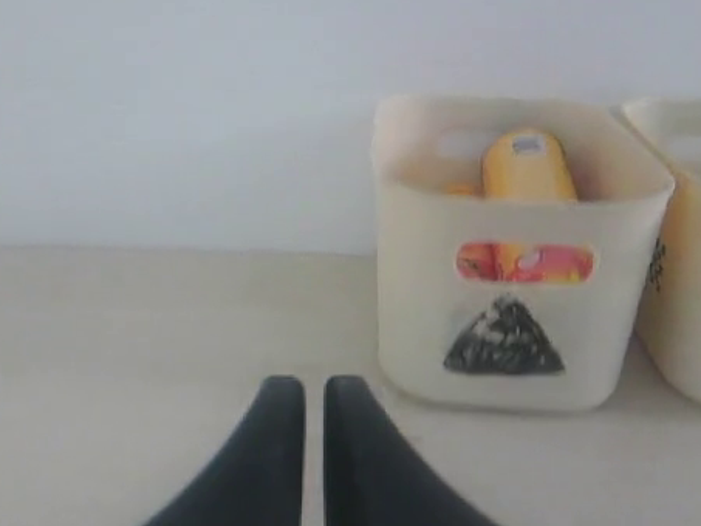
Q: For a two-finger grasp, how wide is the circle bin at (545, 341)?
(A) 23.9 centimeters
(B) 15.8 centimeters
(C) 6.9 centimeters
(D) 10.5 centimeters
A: B
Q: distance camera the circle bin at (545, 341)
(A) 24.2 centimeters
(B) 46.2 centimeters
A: B
